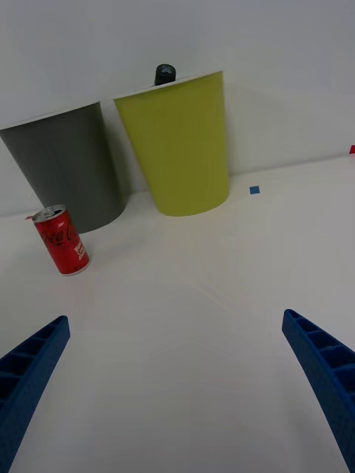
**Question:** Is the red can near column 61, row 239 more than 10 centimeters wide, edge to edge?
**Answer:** Nope

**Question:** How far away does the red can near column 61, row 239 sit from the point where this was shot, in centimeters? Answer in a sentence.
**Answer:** The depth of the red can near column 61, row 239 is 43.6 centimeters.

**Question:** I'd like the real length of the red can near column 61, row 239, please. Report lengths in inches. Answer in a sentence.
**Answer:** Based on the photo, the length of the red can near column 61, row 239 is estimated at 4.4 inches.

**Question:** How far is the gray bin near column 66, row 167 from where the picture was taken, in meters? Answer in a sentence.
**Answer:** The z-distance from the camera to the gray bin near column 66, row 167 is 0.526 meters.

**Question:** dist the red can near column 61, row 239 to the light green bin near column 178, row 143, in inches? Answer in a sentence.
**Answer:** A string stretched from the red can near column 61, row 239 to the light green bin near column 178, row 143 would measure 9.5 inches.

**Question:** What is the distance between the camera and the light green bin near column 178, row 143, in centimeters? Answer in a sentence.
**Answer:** The camera is separated from the light green bin near column 178, row 143 by 47.9 centimeters.

